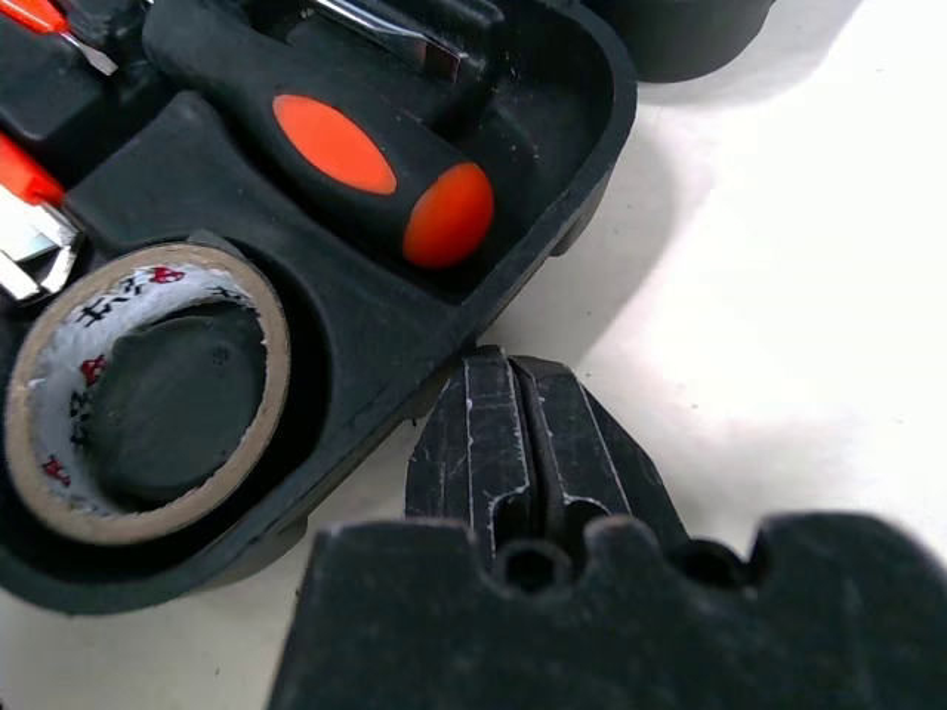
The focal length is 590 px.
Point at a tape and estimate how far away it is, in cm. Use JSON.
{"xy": [141, 385], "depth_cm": 10.6}
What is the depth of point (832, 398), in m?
0.107
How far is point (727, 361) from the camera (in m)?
0.112
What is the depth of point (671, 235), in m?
0.123
